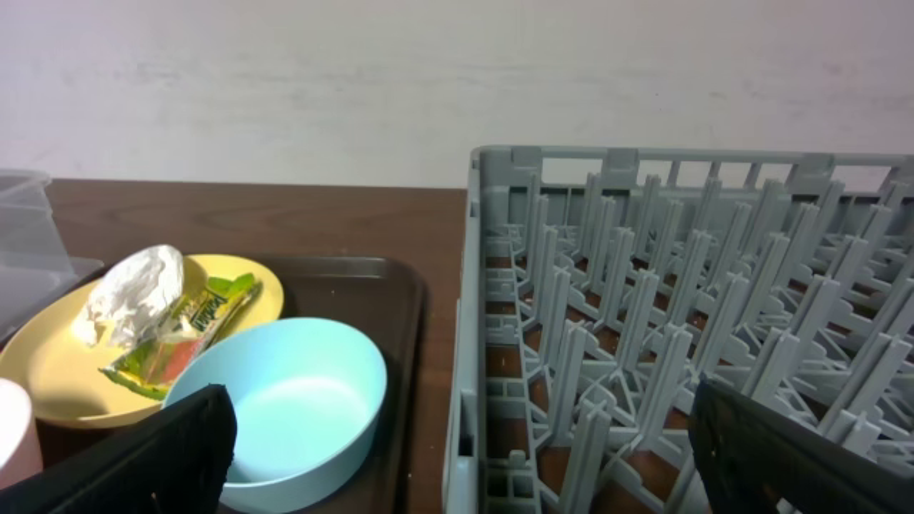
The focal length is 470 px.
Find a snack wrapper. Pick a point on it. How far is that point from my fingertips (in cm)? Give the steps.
Where the fingertips would meet: at (451, 425), depth ≈ 9.5 cm
Snack wrapper: at (147, 369), depth ≈ 30.7 cm
Ahead = object depth − fingertip depth = 30.7 − 9.5 = 21.2 cm
Right of the fingertips ≈ -20.3 cm
Down from the fingertips ≈ 4.1 cm
Total distance = √(ahead² + right² + down²) = √(21.2² + (-20.3)² + 4.1²) = 29.6 cm
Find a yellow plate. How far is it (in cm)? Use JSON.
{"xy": [49, 361], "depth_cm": 32.8}
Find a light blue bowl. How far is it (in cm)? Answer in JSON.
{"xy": [300, 370], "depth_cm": 30.6}
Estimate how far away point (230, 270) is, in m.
0.409
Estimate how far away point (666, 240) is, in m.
0.426
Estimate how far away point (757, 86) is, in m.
0.537
